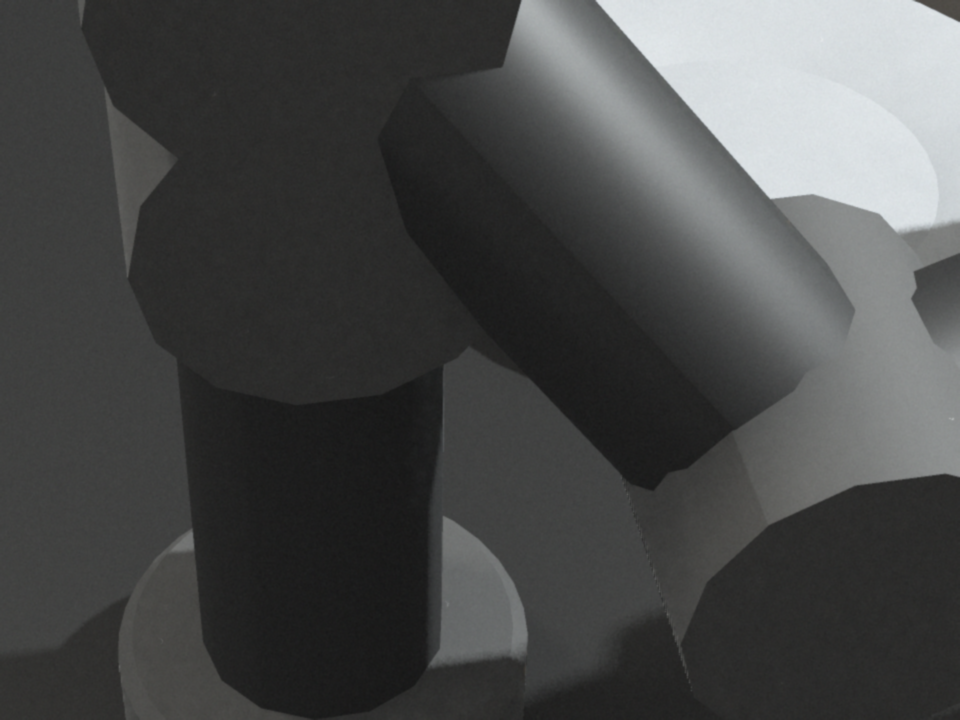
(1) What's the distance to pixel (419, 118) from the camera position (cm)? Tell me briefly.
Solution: Around 45.2 cm.
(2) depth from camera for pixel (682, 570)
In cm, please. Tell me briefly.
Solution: Roughly 47.9 cm from the viewpoint.
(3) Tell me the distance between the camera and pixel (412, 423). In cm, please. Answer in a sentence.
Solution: I'd say 53.8 cm.
